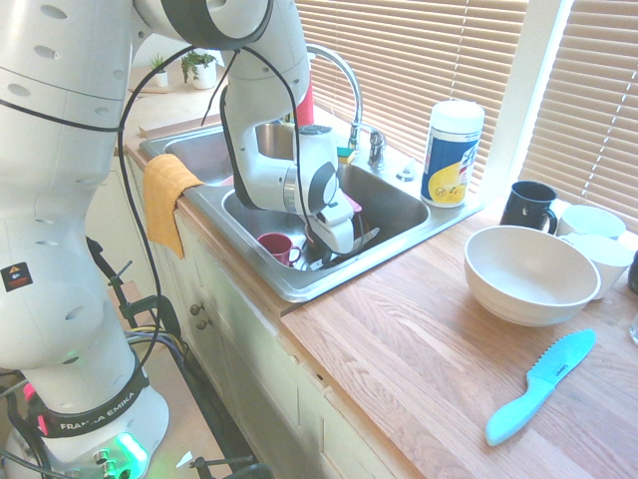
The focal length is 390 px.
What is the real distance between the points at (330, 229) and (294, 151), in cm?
17.3
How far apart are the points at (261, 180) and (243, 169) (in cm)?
4.1
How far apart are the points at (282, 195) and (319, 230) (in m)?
0.195
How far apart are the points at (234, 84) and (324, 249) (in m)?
0.468
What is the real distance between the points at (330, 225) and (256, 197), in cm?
15.4
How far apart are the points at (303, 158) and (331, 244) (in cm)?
21.5
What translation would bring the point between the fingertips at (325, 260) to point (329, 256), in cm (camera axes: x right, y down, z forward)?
0.9, -1.1, -2.8
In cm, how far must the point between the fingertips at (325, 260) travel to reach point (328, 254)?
4.0
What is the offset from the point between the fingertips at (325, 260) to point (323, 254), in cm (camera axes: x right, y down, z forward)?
-0.5, -1.6, -3.8
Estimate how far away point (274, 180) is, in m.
0.690
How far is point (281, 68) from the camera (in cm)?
51.0
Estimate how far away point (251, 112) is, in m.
0.551
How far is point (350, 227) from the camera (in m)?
0.800
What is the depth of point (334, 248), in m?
0.829
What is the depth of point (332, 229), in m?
0.788
